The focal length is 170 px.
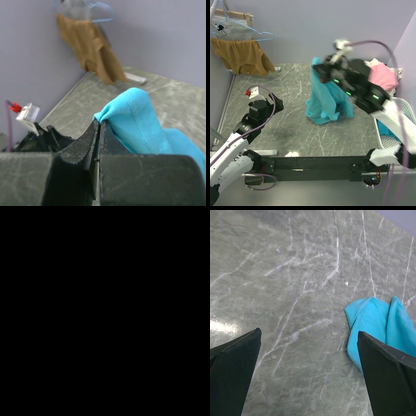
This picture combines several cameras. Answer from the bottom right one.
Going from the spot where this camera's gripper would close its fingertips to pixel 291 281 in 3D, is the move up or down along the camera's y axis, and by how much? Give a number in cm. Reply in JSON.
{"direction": "up", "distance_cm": 8.5}

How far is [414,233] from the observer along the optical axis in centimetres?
59.3

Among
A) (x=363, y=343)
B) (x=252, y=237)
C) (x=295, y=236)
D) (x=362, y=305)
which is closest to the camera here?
(x=363, y=343)

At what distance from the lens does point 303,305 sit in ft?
1.144

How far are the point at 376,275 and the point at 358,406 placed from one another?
13.29 inches

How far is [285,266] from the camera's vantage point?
0.351m

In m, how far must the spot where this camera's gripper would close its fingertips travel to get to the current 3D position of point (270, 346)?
0.175

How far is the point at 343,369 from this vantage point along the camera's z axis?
0.356m

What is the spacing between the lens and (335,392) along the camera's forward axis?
0.337 m

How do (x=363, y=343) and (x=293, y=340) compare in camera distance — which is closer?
(x=363, y=343)

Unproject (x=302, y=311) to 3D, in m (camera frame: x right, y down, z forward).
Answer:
(-0.021, -0.003, 0.345)

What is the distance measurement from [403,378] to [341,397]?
0.306 meters

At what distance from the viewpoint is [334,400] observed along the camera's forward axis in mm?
333

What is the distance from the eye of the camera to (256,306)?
1.008 feet

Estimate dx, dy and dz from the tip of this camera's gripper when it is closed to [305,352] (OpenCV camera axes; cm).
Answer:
(-1.0, 5.8, 18.0)

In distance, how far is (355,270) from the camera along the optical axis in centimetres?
43.7

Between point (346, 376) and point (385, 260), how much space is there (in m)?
0.360

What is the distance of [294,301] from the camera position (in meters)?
0.342

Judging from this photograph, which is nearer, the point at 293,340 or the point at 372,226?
the point at 293,340

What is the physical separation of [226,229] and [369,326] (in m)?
0.367

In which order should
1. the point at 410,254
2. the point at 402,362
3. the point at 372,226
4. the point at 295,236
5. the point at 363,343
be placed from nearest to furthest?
the point at 402,362, the point at 363,343, the point at 295,236, the point at 372,226, the point at 410,254

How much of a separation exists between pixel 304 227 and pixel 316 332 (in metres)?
0.248

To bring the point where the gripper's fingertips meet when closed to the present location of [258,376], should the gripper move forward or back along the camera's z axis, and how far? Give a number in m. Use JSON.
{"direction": "forward", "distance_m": 0.134}

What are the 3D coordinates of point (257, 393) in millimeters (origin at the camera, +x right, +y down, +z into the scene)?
(-92, 133, 277)

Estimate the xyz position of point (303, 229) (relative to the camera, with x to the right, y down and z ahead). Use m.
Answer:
(-0.023, -0.196, 0.392)

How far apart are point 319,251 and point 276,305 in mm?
172

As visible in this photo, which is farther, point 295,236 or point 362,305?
point 362,305
